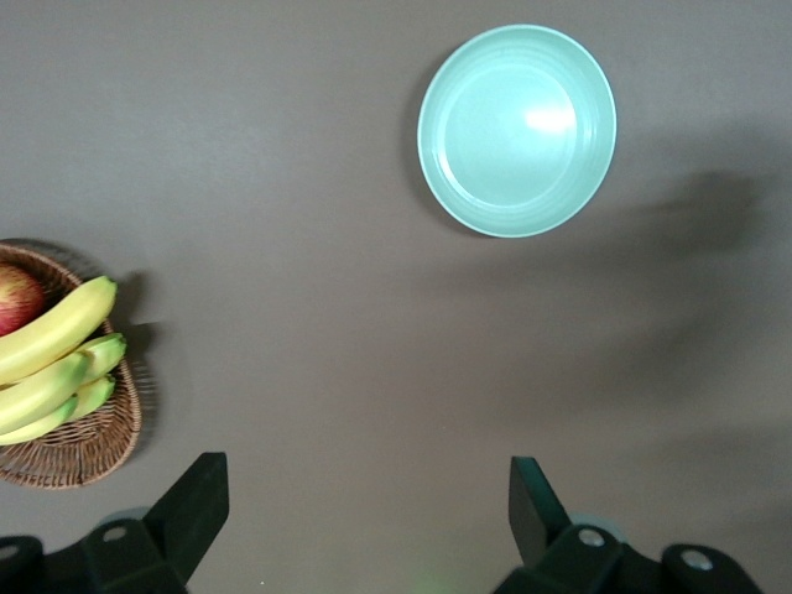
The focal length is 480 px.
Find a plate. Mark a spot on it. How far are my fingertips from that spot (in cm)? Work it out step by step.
Where the fingertips would meet: at (369, 483), depth ~ 16.4 cm
Plate: at (517, 116), depth ~ 48.3 cm
Ahead = object depth - fingertip depth = 48.3 - 16.4 = 31.9 cm
Right of the fingertips ~ 13.0 cm
Down from the fingertips ~ -25.0 cm
Straight-line distance = sqrt(ahead**2 + right**2 + down**2) = sqrt(31.9**2 + 13.0**2 + (-25.0)**2) = 42.6 cm
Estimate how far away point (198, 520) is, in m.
0.128
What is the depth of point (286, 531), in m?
0.606
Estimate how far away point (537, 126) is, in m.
0.487
